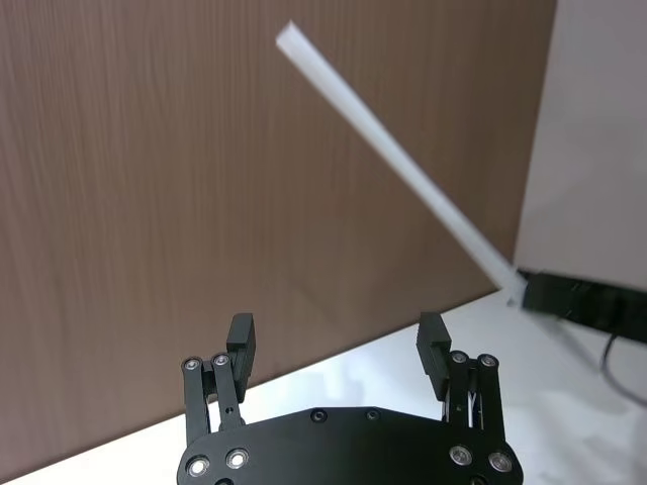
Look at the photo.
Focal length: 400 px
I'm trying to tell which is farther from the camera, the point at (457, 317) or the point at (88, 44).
The point at (457, 317).
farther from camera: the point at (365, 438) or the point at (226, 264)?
The point at (226, 264).
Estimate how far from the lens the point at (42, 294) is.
13.1 inches.
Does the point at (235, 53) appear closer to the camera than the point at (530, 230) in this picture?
Yes.
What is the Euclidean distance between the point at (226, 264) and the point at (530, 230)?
24.0 inches.
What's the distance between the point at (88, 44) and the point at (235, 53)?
4.8 inches.
